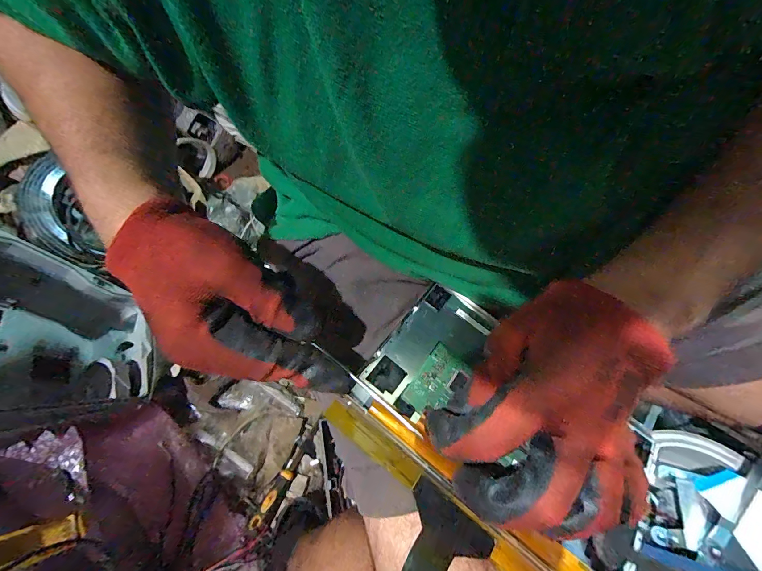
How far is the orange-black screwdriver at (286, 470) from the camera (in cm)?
64.0
